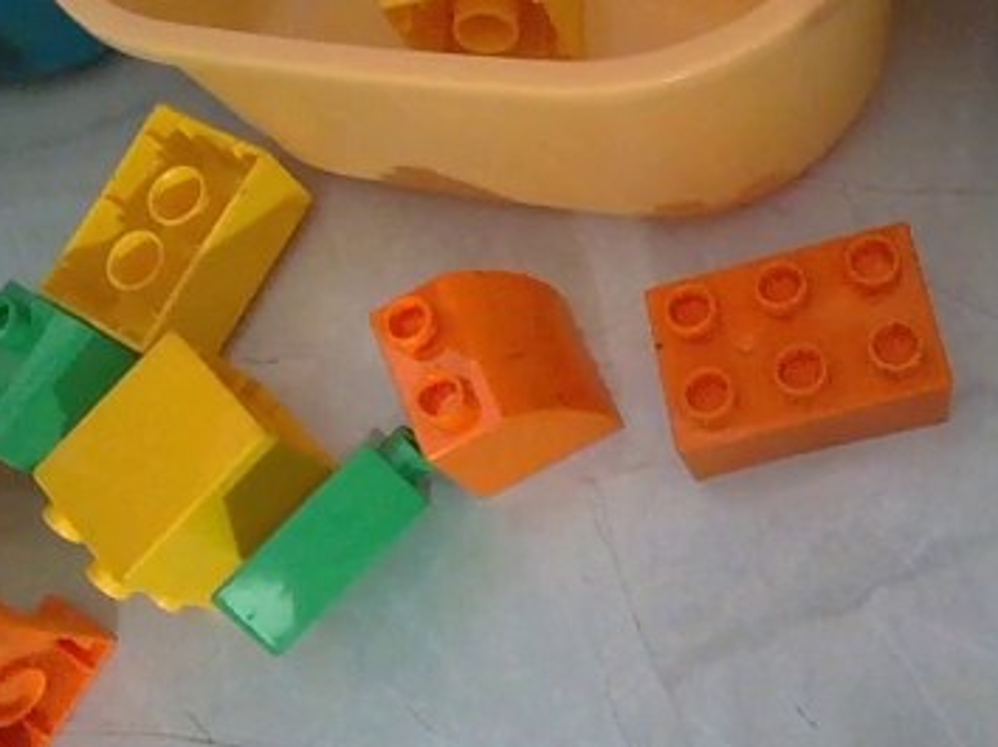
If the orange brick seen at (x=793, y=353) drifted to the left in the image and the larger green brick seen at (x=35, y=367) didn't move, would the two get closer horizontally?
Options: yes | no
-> yes
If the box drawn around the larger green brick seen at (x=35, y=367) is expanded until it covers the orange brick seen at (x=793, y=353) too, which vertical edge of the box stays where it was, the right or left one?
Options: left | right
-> left
